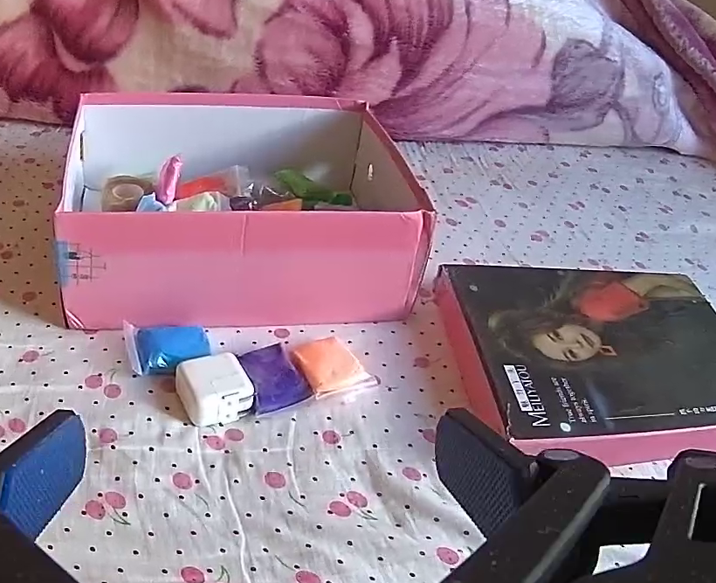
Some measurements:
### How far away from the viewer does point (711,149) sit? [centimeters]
91.8 centimeters.

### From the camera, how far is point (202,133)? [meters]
0.588 meters.

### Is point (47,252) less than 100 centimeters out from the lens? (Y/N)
Y.

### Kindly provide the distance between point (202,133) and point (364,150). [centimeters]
15.7 centimeters.

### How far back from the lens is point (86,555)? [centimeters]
32.4 centimeters.

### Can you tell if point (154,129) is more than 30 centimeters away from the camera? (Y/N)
Y.

